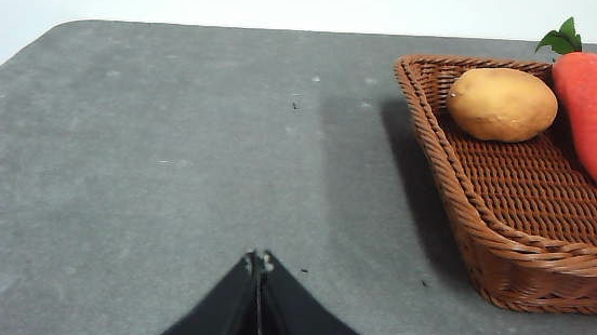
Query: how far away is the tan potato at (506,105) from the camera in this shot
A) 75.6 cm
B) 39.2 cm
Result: B
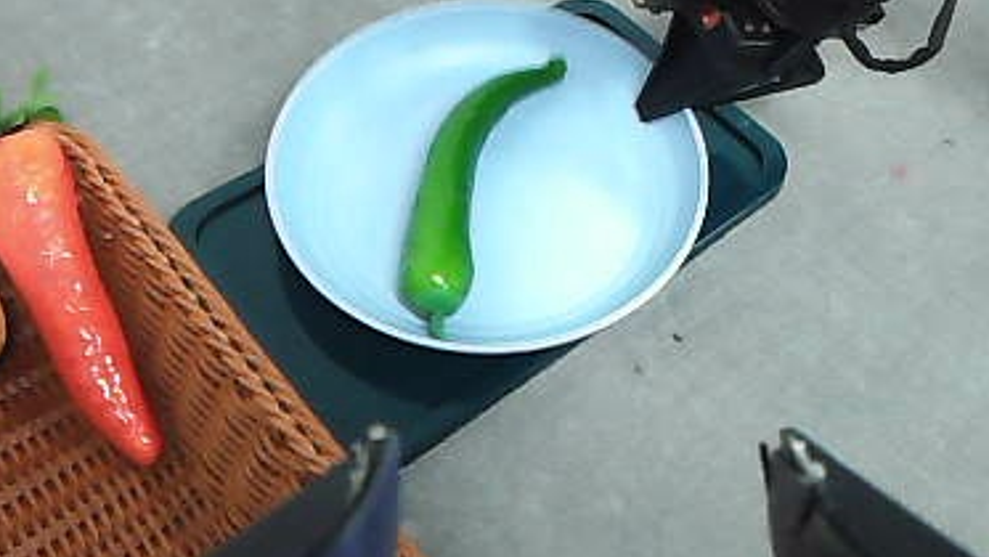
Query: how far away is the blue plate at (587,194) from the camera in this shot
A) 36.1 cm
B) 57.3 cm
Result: B
